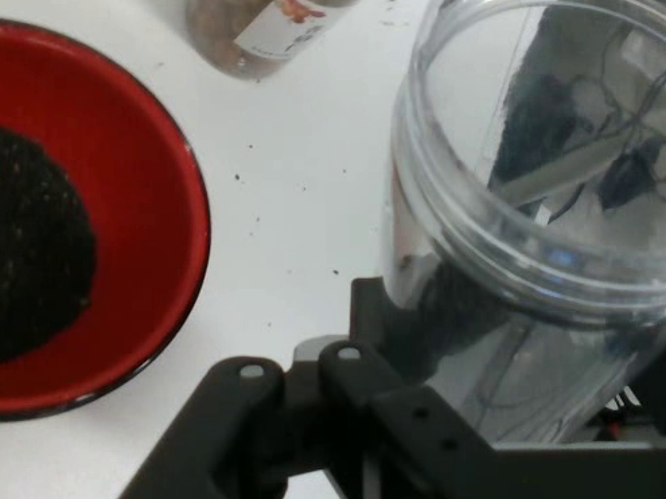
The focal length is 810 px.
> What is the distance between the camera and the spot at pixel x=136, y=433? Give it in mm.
Depth: 378mm.
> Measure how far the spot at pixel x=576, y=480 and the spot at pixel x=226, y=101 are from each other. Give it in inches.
My estimate is 14.1in.
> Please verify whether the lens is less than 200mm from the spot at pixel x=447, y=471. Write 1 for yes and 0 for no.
1
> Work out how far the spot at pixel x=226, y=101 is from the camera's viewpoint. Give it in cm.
It's about 43.8cm away.
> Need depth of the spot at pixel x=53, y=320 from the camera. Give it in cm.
About 35.8cm from the camera.
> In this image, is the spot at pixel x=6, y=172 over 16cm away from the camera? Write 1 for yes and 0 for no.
1
